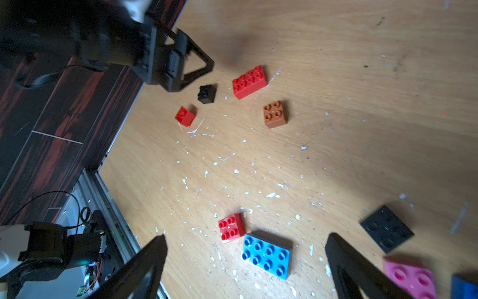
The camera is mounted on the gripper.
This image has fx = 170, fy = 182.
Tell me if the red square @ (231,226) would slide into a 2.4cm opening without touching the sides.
Nope.

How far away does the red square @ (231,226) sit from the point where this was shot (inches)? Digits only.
9.8

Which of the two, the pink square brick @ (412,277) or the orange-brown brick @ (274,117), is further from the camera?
orange-brown brick

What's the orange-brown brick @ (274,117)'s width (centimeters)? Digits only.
3.1

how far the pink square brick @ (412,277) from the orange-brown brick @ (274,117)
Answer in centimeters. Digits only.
21.6

